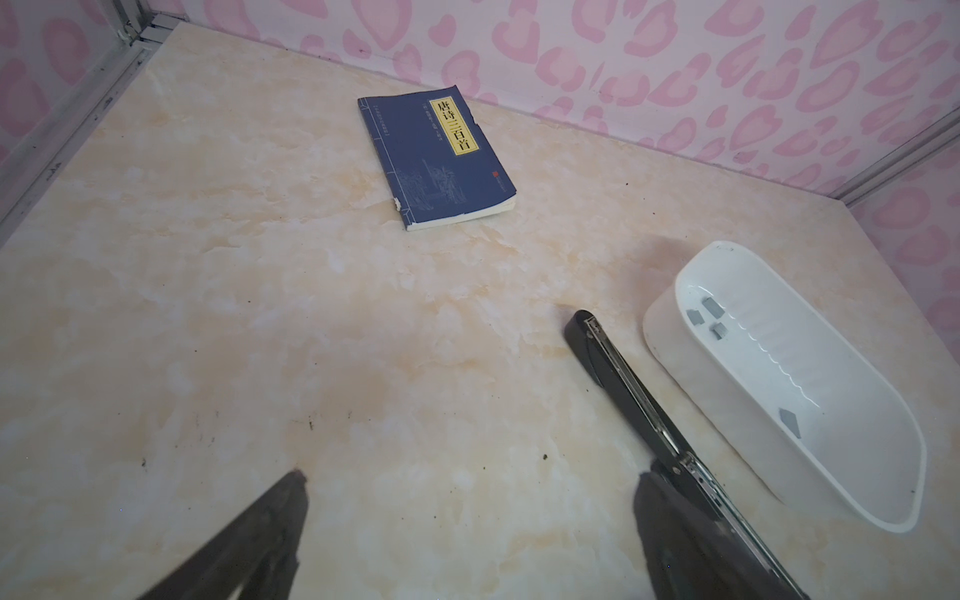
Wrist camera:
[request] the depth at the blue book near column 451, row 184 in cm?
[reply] Approximately 37.3 centimeters.
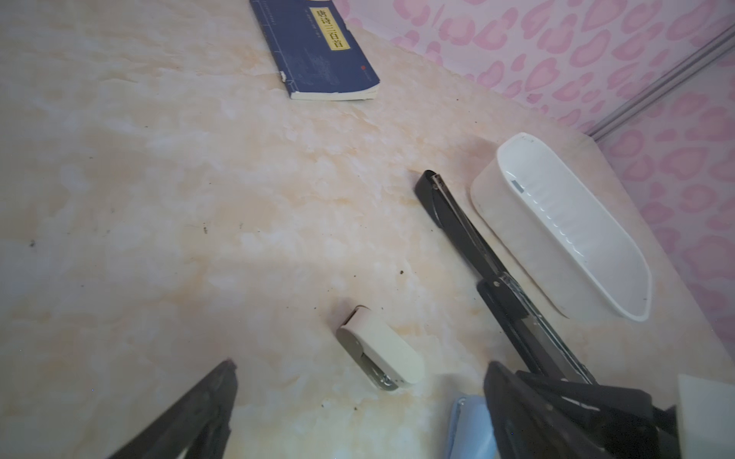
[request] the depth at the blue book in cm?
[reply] Approximately 35.1 centimeters.
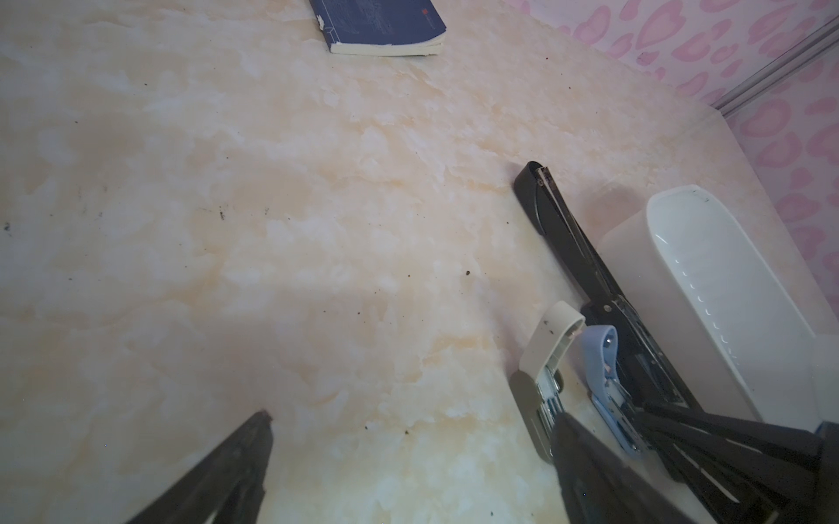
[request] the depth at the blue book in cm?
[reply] Approximately 30.2 centimeters.
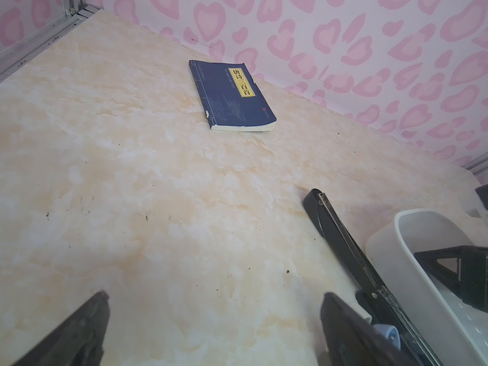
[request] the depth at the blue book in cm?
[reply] Approximately 41.3 centimeters.
